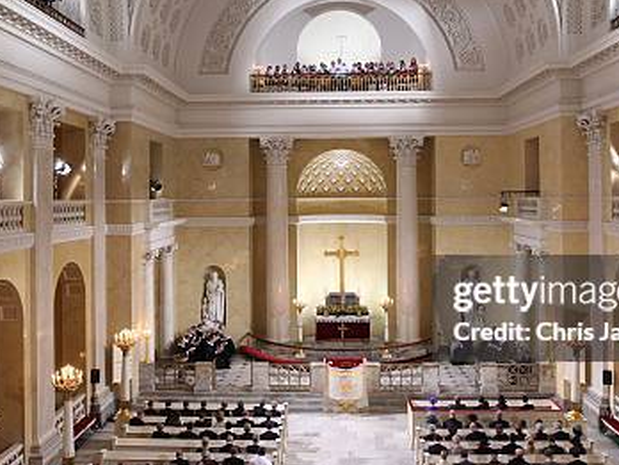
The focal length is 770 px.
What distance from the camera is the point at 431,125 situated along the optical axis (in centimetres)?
2494

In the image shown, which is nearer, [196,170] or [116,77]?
[116,77]

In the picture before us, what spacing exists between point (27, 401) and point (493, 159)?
52.4ft

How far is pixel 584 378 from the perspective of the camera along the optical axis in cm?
1961

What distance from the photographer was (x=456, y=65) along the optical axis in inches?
973

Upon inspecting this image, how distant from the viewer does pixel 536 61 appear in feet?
69.0

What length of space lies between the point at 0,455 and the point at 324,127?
14264 mm

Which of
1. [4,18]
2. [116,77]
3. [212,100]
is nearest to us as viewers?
[4,18]

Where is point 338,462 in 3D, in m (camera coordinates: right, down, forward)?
(0.63, 4.82, 16.58)

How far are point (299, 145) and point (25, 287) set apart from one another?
13.3m

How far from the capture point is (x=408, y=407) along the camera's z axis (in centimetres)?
1931

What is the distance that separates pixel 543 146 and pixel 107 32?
11666mm

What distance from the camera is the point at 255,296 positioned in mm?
26765

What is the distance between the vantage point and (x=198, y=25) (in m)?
24.6

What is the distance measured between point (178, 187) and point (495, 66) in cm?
1105

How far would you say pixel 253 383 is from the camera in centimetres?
2145

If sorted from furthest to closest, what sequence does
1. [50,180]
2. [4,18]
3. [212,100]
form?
[212,100]
[50,180]
[4,18]

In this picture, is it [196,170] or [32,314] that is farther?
[196,170]

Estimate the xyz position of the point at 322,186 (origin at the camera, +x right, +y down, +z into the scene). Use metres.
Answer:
(0.49, -1.69, 28.04)

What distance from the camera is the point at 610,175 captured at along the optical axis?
58.9 feet

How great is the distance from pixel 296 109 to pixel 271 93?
0.96 m

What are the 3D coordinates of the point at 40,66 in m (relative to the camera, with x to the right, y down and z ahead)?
(-5.33, -3.28, 15.32)

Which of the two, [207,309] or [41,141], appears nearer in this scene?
[41,141]
